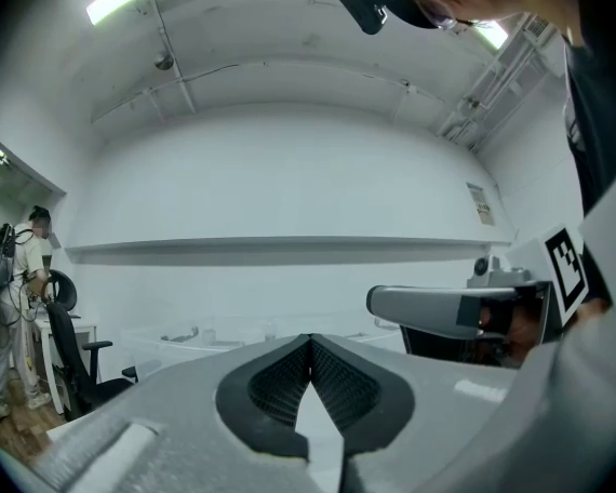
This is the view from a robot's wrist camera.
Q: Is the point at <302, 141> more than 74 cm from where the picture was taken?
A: Yes.
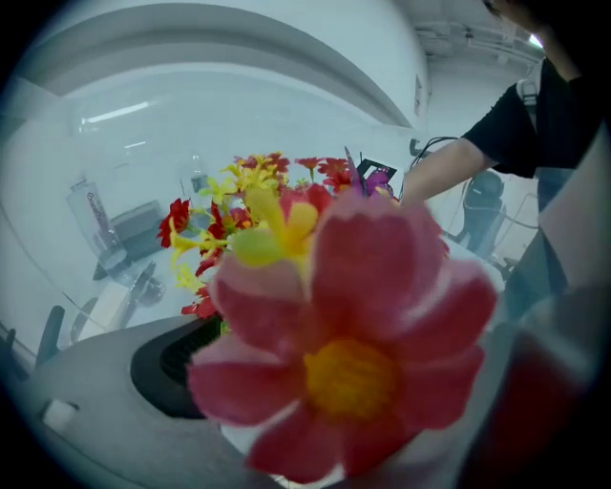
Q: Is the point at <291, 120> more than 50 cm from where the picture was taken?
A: Yes.
